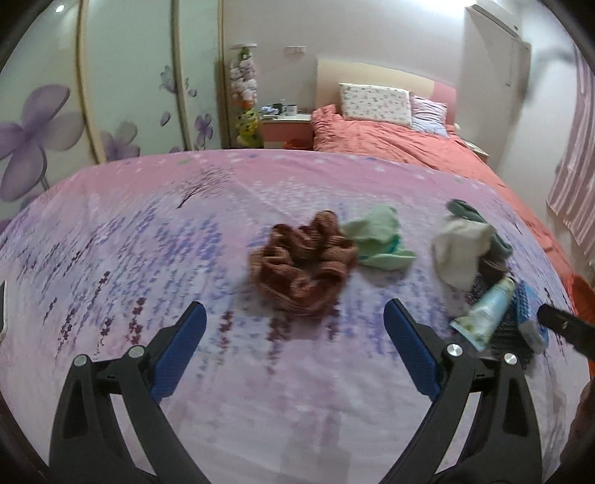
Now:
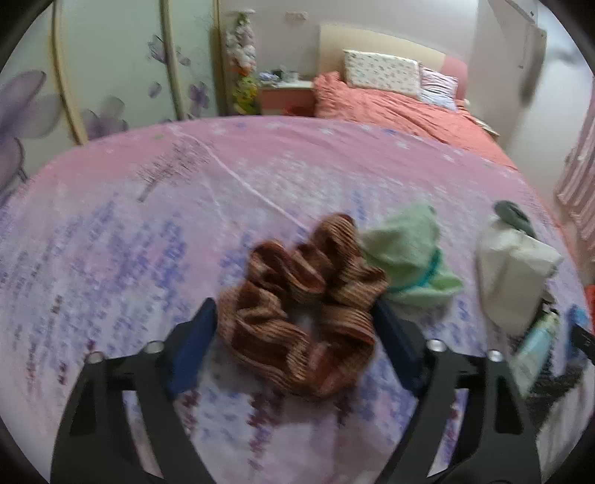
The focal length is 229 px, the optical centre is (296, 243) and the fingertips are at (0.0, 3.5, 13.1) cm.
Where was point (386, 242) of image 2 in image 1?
[358, 228]
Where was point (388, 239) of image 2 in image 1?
[359, 226]
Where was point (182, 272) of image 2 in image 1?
[220, 250]
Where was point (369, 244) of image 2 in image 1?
[347, 230]
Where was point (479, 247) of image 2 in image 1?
[435, 236]
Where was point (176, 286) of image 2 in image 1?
[216, 258]
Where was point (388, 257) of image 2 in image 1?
[359, 237]
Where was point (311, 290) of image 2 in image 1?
[308, 248]
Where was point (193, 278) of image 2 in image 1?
[229, 253]
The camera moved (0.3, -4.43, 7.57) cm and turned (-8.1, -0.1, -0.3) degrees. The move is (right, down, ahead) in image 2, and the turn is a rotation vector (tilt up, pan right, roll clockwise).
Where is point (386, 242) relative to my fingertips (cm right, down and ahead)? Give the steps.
In image 1: (358, 228)
Lens distortion: small
With the camera's turn undone = (358, 228) rotated by (8.1, 0.1, 0.3) degrees = (360, 195)
Parallax in y = 195 - 242 = -47 px
Pixels from centre = 195 - 243 = -48 px
Depth = (focal length * move down - pixels from centre * move ahead) / parallax = (229 * (-4.43) - (-48) * 7.57) / (-47) = (-1014.47 - (-363.36)) / (-47) = -651.11 / (-47) = 13.9 cm
Right of the camera: about 5.8 cm
Down from the camera: about -0.1 cm
From the fingertips = (right, down, depth) - fingertips = (5.8, -0.1, 13.9) - (0.0, 3.5, 13.1) = (5.8, -3.6, 0.8) cm
Between the fingers? no
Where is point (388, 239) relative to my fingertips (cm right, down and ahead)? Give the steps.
In image 1: (359, 226)
Lens distortion: small
With the camera's turn undone = (359, 226) rotated by (8.1, 0.1, 0.3) degrees = (361, 193)
Parallax in y = 193 - 239 = -46 px
Pixels from centre = 193 - 243 = -50 px
Depth = (focal length * move down - pixels from centre * move ahead) / parallax = (229 * (-4.43) - (-50) * 7.57) / (-46) = (-1014.47 - (-378.5)) / (-46) = -635.97 / (-46) = 13.8 cm
Right of the camera: about 5.9 cm
Down from the camera: about -0.2 cm
From the fingertips = (right, down, depth) - fingertips = (5.9, -0.2, 13.8) - (0.0, 3.5, 13.1) = (5.9, -3.7, 0.7) cm
Between the fingers? no
